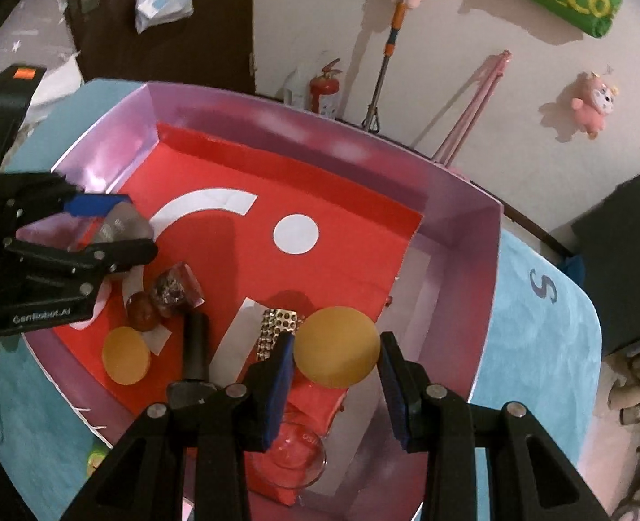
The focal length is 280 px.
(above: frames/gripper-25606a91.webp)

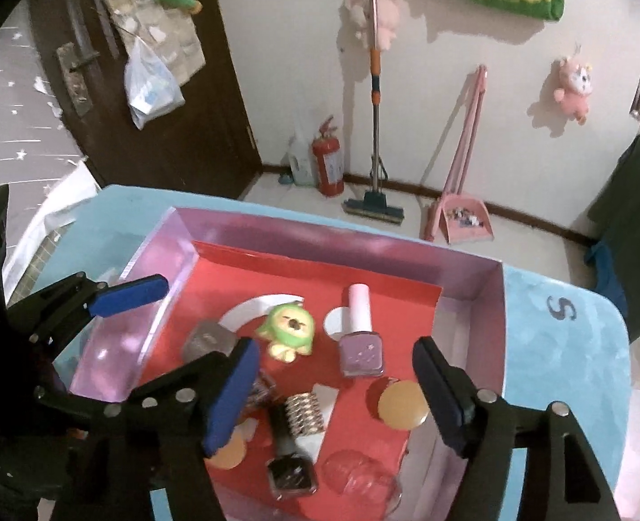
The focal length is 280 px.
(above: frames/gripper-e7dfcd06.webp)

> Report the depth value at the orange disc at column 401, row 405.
17.2 cm
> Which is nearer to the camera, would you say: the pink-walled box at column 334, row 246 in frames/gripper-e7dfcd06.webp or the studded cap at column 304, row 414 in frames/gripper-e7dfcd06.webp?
The studded cap
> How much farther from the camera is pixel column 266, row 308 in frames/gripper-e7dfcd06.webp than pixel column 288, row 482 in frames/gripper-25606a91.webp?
12.7 cm
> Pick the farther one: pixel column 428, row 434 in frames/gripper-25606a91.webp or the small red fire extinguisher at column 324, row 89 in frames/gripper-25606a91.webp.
The small red fire extinguisher at column 324, row 89 in frames/gripper-25606a91.webp
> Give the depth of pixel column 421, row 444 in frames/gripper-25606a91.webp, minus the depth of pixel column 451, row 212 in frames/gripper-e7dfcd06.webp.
-111.5 cm
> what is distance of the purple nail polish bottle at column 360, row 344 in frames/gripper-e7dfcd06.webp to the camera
20.0 cm
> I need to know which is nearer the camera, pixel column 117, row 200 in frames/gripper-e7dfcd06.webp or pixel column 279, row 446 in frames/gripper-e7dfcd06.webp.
Pixel column 279, row 446 in frames/gripper-e7dfcd06.webp
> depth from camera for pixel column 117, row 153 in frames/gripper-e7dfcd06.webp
67.1 cm
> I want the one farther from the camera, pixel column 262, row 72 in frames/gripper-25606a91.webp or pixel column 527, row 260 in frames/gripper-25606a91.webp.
Pixel column 262, row 72 in frames/gripper-25606a91.webp
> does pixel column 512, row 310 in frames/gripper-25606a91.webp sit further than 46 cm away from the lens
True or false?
False
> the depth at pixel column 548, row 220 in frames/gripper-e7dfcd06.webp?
104.4 cm
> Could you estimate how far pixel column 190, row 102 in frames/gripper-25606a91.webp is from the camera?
18.7 cm
